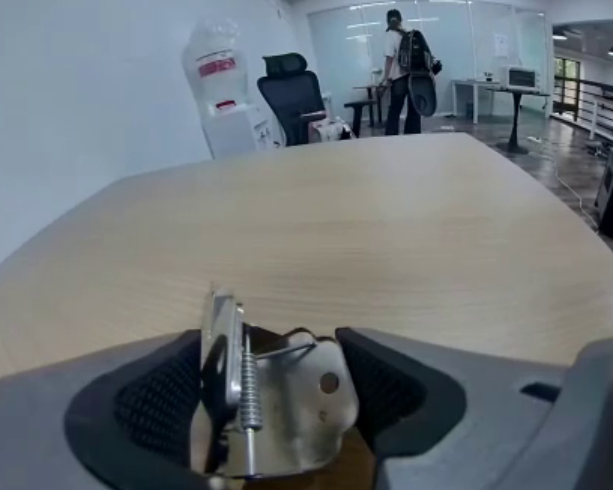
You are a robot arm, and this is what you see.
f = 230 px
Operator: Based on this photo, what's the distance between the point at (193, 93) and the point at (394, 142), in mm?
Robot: It's about 1120 millimetres.
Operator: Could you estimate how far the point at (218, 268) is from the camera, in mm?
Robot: I'd estimate 191 millimetres.
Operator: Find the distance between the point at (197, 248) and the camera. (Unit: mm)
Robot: About 219 millimetres from the camera.
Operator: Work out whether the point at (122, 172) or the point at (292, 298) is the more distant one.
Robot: The point at (122, 172) is further.
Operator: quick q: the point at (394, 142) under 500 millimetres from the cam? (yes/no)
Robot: yes
